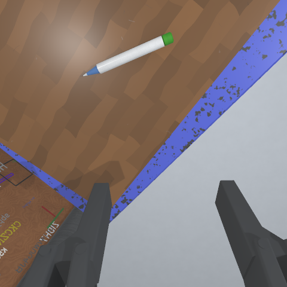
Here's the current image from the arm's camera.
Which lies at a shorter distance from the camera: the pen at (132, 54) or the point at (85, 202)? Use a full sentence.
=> The pen at (132, 54) and the point at (85, 202) differ in depth, and the closer of them is the pen at (132, 54).
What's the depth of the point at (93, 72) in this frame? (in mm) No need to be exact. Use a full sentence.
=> In camera coordinates, the point at (93, 72) has a depth of 195 mm.
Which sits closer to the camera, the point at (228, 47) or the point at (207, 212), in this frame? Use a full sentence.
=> Between the point at (228, 47) and the point at (207, 212), the one that comes first in depth is the point at (228, 47).
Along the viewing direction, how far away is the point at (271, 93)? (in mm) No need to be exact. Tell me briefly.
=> The point at (271, 93) sits 1051 mm from the camera.
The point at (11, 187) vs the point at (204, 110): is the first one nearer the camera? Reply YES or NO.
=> NO
